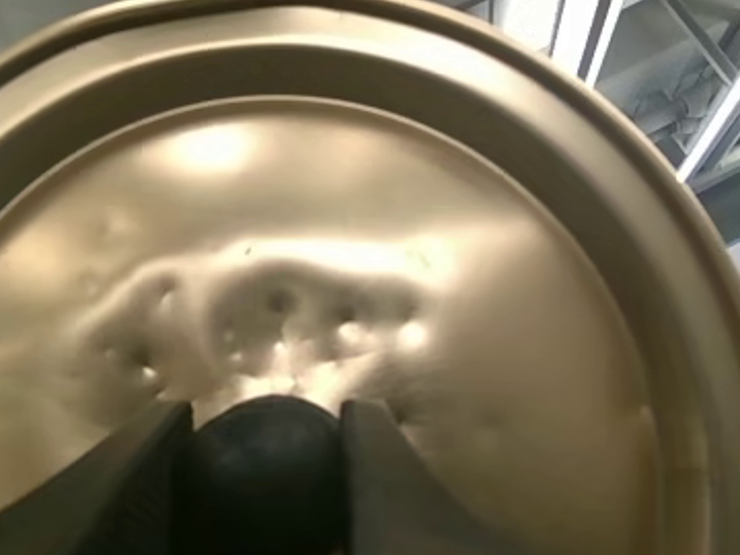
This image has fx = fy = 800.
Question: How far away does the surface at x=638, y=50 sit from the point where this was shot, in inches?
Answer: It's roughly 123.6 inches from the lens.

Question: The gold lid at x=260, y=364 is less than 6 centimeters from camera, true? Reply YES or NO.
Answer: NO

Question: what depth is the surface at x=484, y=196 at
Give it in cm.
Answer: Roughly 14.9 centimeters.

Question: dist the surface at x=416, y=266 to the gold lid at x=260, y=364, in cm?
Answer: Close to 3.3 centimeters.

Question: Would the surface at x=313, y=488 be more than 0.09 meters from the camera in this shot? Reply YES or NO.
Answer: YES

